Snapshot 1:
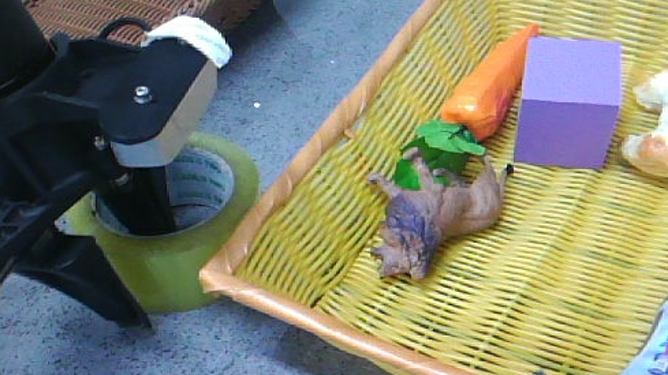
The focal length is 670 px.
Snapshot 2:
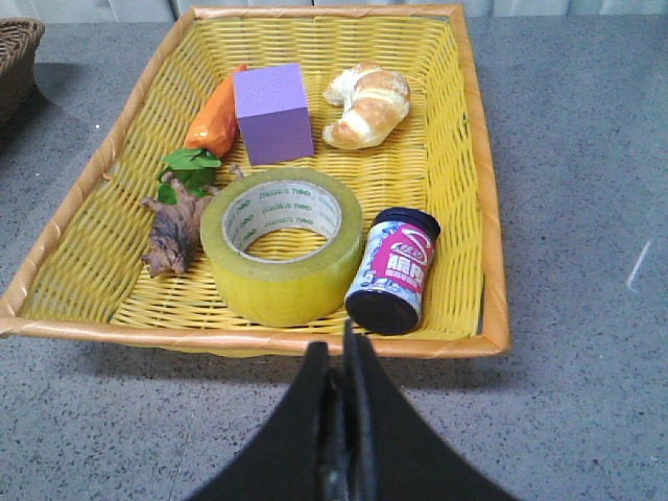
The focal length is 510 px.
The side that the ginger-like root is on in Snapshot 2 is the left.
